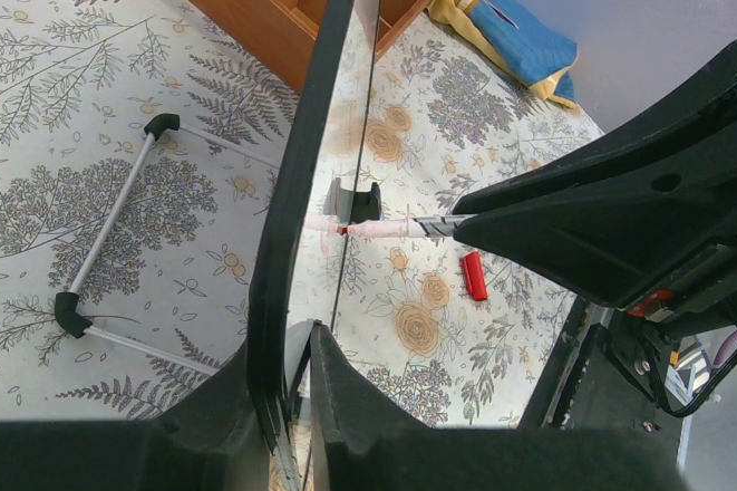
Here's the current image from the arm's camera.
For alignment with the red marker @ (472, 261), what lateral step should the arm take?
145 mm right
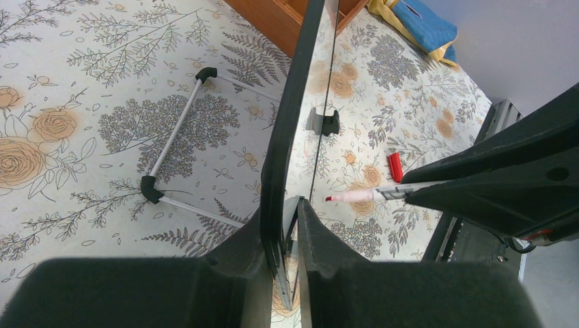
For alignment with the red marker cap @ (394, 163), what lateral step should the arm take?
143 mm right
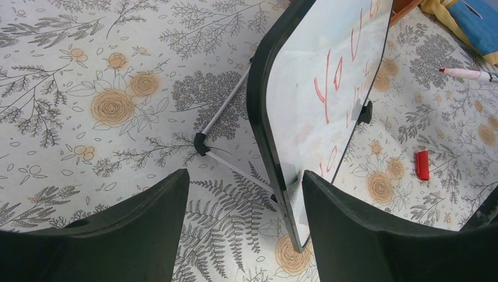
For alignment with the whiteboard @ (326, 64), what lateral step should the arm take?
43 mm right
